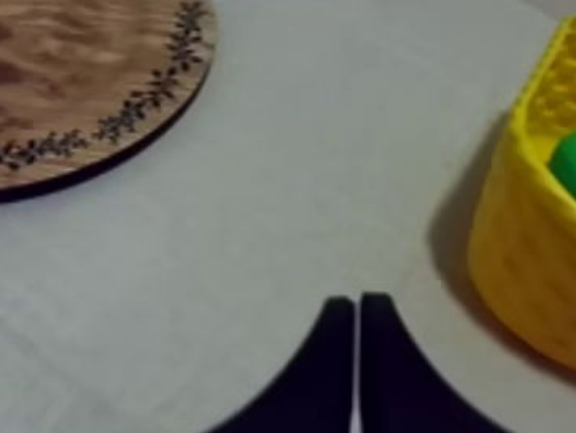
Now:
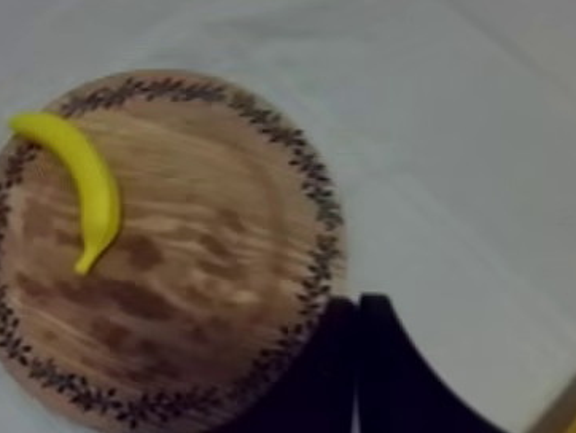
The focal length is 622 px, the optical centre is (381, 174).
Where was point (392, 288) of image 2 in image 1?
[269, 48]
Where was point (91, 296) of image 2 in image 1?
out of view
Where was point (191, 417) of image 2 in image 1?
[49, 161]
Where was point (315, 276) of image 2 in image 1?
[184, 30]
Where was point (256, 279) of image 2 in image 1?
[118, 42]
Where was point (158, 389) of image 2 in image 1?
[5, 140]
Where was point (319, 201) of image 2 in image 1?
out of view
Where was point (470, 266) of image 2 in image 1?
[346, 33]
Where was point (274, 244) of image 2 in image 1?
[135, 15]
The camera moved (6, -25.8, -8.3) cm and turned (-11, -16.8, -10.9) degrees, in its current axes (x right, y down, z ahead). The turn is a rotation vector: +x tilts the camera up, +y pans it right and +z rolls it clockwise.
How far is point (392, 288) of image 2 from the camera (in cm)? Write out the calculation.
Same point in image 1: (269, 48)
Lens distortion: small
Corrected for the turn = (269, 48) rotated by (11, 16.8, 10.9) degrees = (491, -85)
Shift in y = -85 - 288 = -373 px
Pixels from centre = -85 - 174 = -259 px
Depth = (focal length * move down - pixels from centre * move ahead) / shift = (622 * (-25.8) - (-259) * (-8.3)) / (-373) = (-16047.6 - 2149.7) / (-373) = -18197.3 / (-373) = 48.8 cm
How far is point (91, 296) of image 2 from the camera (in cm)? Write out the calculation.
Same point in image 1: out of view, so can't triangulate
Estimated depth ~ 42.4 cm
